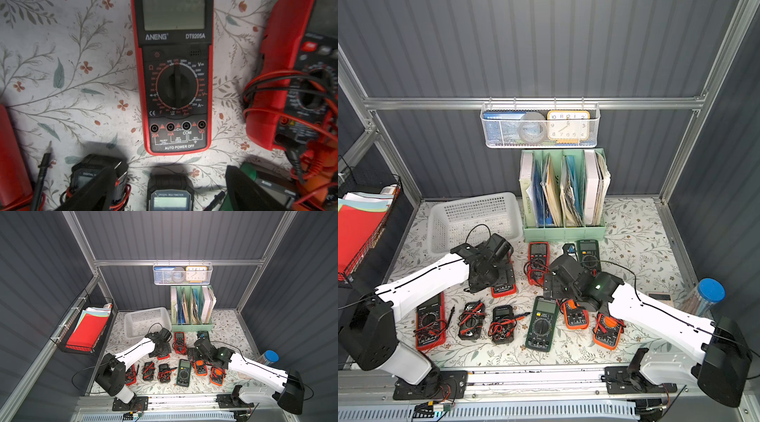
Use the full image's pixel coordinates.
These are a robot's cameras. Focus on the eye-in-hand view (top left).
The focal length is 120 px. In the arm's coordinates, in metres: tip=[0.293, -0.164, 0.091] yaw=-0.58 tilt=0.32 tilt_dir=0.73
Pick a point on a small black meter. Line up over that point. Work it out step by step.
Small black meter: at (170, 193)
Where the gripper would land: (165, 142)
Gap right in the image ≈ 0.007 m
Gap up in the image ≈ -0.069 m
Image right, in the arm's axes = (cos(yaw), sin(yaw)) = (cos(-0.58), sin(-0.58)) = (0.836, -0.548)
Image up, in the arm's axes = (-sin(yaw), cos(yaw)) = (0.548, 0.836)
Move = gap right × image right + gap up × image up = 0.007 × (0.836, -0.548) + (-0.069) × (0.548, 0.836) = (-0.032, -0.062) m
Target = tip + move = (0.293, -0.164) + (-0.032, -0.062) = (0.261, -0.226) m
Distance to move = √((-0.032)² + (-0.062)²) = 0.070 m
Already lined up (within 0.02 m)? 0.070 ≥ 0.02, so no
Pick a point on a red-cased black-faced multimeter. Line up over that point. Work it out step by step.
Red-cased black-faced multimeter: at (175, 78)
Where the gripper would land: (165, 142)
Gap right in the image ≈ 0.012 m
Gap up in the image ≈ 0.071 m
Image right, in the arm's axes = (cos(yaw), sin(yaw)) = (cos(-0.58), sin(-0.58)) = (0.836, -0.548)
Image up, in the arm's axes = (-sin(yaw), cos(yaw)) = (0.548, 0.836)
Move = gap right × image right + gap up × image up = 0.012 × (0.836, -0.548) + 0.071 × (0.548, 0.836) = (0.049, 0.053) m
Target = tip + move = (0.293, -0.164) + (0.049, 0.053) = (0.342, -0.111) m
Distance to move = √(0.049² + 0.053²) = 0.072 m
Already lined up (within 0.02 m)? 0.072 ≥ 0.02, so no
